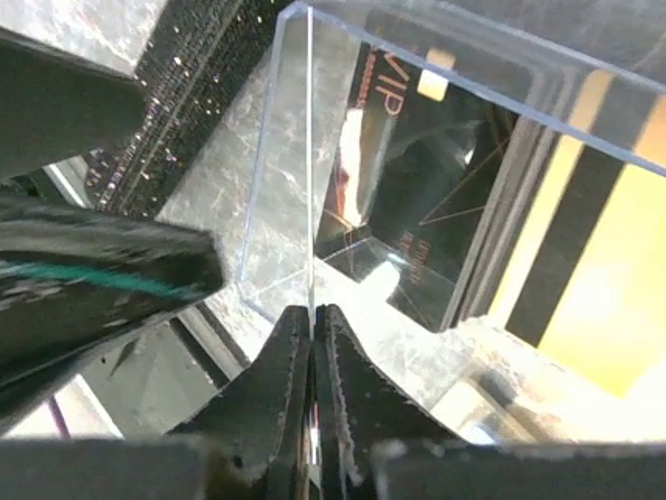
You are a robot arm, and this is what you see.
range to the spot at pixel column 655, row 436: 0.21 m
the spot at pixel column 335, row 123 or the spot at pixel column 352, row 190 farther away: The spot at pixel column 335, row 123
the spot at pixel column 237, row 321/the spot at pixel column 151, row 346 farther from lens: The spot at pixel column 151, row 346
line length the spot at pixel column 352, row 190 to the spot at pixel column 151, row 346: 0.21 m
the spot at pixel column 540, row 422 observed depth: 0.23 m
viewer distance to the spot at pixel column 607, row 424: 0.22 m
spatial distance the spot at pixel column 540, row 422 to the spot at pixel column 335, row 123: 0.13 m
